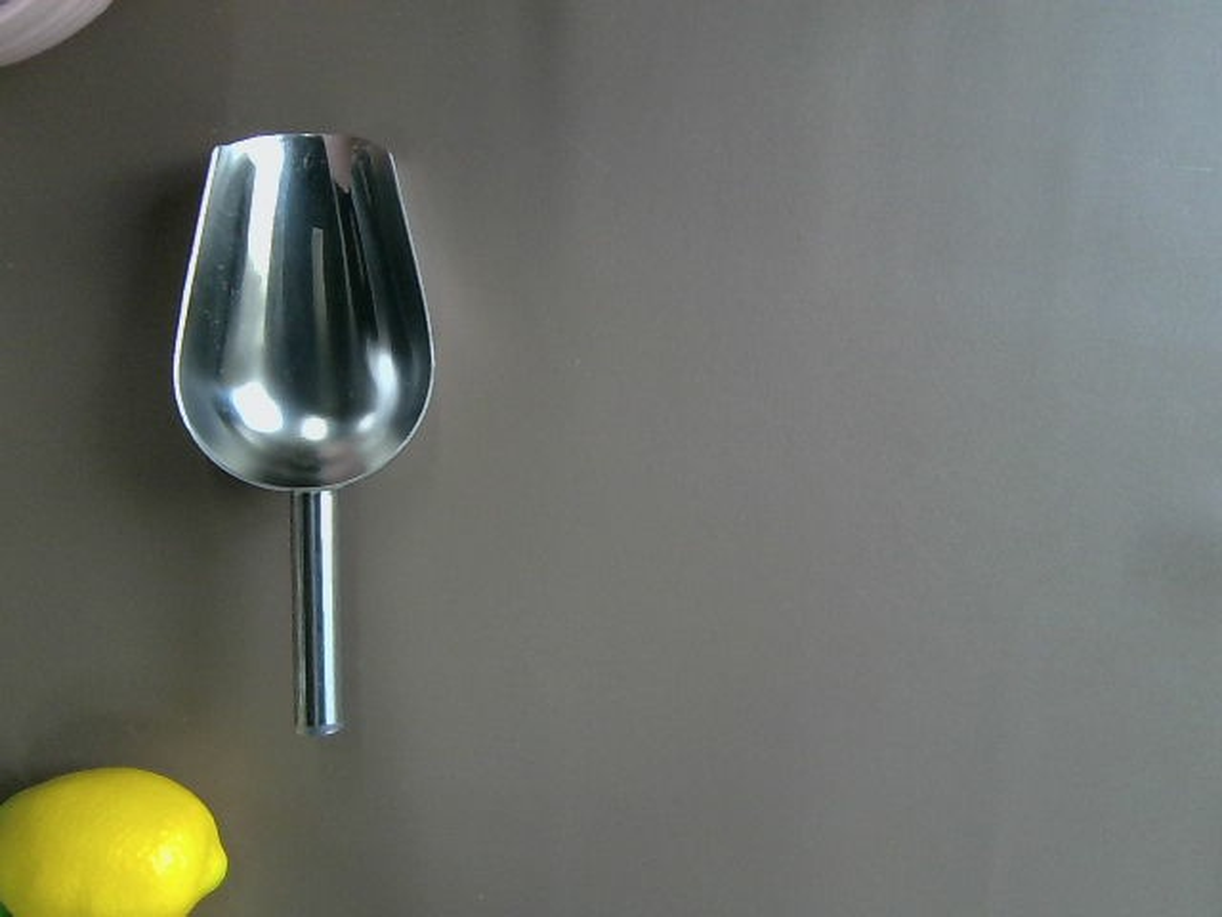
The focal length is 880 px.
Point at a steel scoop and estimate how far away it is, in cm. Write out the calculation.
Pixel: (306, 306)
Edge pixels: (303, 134), (303, 732)
Span in pixels = 732 - 134 = 598 px
Real span: about 23.9 cm
Depth = focal length * real span / span in pixels = 880 * 23.9 / 598 = 35.2 cm
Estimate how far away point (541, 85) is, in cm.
37.7
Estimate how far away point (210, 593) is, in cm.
38.8
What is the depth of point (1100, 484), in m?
0.43
